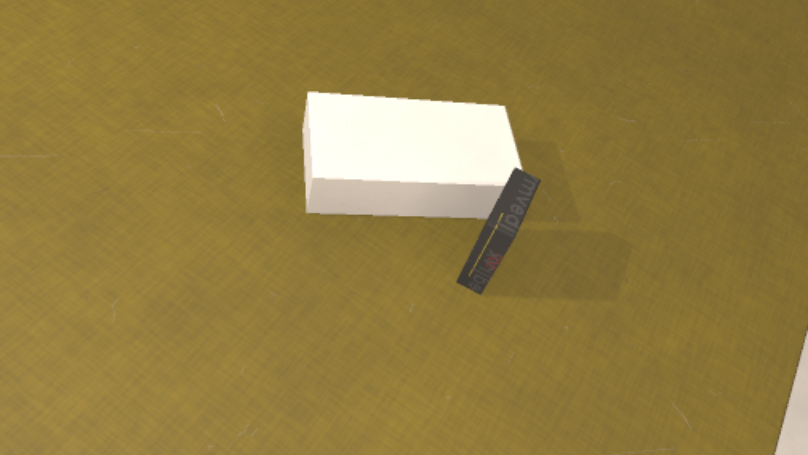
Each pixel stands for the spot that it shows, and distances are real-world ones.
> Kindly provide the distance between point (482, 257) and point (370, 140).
8.4 cm.
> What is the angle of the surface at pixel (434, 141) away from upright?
90 degrees.
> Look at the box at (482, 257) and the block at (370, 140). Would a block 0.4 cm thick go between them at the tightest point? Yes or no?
Yes.
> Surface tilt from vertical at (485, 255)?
0 degrees.
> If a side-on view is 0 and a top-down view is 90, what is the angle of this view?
52 degrees.
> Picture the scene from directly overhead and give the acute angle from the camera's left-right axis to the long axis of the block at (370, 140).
7 degrees.
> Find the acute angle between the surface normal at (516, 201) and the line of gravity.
0 degrees.
